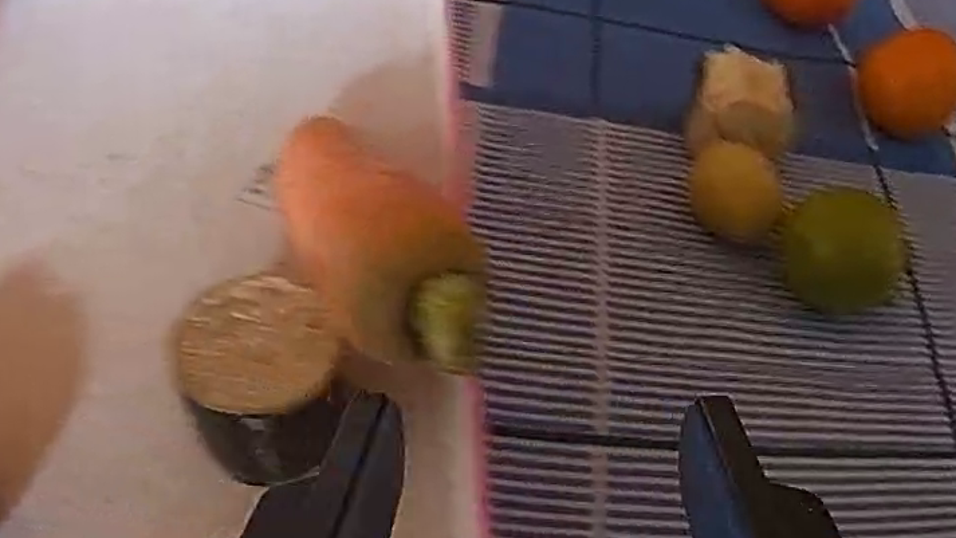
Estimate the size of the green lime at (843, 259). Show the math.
Actual size ~ 3.2 cm
Endpoints: (843, 188), (843, 313)
Size in pixels = 313 - 188 = 125 px
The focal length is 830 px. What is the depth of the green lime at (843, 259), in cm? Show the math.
Distance = focal length * actual size / size in pixels = 830 * 3.2 / 125 = 21.2 cm
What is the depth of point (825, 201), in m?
0.201
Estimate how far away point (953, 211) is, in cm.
24.3
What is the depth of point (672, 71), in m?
0.268
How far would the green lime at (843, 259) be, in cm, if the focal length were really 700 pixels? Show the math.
Distance = focal length * actual size / size in pixels = 700 * 3.2 / 125 = 17.9 cm
